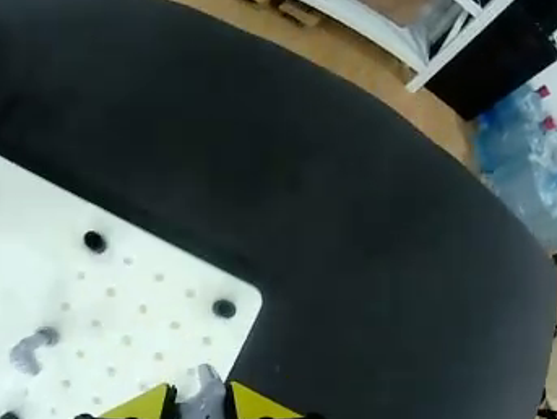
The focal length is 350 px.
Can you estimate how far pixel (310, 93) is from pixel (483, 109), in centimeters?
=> 159.9 centimeters
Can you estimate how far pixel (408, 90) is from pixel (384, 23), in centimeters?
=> 32.5 centimeters
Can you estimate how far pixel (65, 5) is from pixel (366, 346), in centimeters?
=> 36.3 centimeters
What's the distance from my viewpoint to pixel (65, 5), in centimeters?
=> 22.1 centimeters
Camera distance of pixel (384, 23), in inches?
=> 52.9 inches
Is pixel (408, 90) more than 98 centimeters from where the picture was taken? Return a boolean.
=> true
